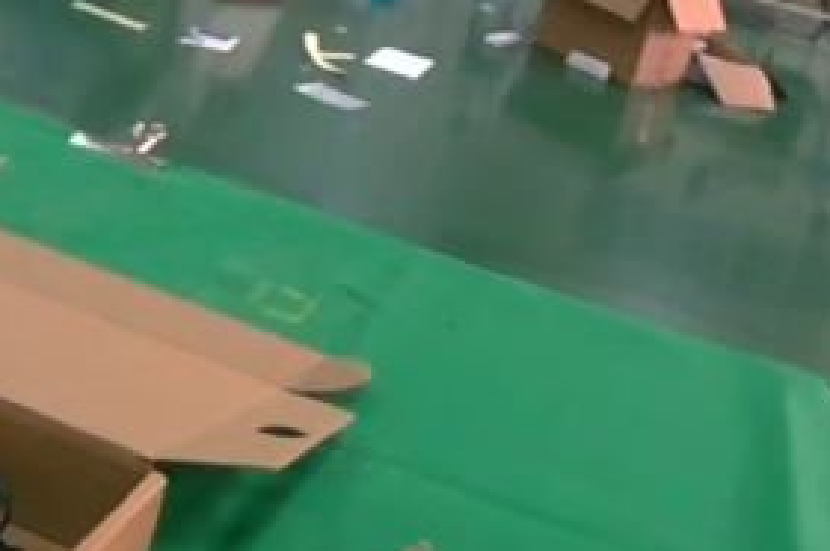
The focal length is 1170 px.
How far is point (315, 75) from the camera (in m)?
3.63
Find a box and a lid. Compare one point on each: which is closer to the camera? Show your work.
Box: pixel (638, 25), depth ≈ 426.3 cm
Lid: pixel (66, 342), depth ≈ 59.1 cm
Comparison: 59.1 < 426.3
Answer: lid
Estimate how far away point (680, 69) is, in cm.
447.1
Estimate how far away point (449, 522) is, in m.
0.56
